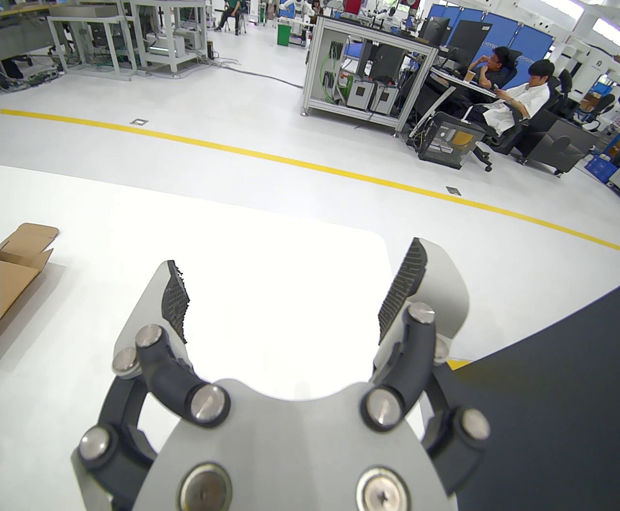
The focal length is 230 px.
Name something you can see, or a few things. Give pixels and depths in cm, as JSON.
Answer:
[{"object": "monitors", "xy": [438, 29], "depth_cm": 234.9}]

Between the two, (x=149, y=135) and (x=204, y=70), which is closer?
(x=149, y=135)

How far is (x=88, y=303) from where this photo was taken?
12.02 inches

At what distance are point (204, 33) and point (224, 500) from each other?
499.8 centimetres

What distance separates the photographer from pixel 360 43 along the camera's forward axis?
8.871 ft

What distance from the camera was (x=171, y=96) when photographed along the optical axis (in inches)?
98.18

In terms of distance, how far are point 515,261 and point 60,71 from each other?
17.558 feet

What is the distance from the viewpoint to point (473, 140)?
2234 millimetres

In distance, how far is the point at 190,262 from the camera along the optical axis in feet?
1.217

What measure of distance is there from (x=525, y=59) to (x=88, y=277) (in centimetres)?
645.2

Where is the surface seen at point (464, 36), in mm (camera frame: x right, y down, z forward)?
(1455, -1948, 1914)

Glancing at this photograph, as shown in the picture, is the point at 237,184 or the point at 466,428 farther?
the point at 237,184

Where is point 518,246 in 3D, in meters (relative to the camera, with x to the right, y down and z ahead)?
(1.606, -0.034, 1.672)

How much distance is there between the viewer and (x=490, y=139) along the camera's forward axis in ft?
7.920

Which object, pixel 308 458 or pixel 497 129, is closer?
pixel 308 458

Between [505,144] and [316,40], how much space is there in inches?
90.28

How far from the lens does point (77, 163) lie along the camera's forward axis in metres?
1.528

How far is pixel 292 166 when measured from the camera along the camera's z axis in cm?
186.9
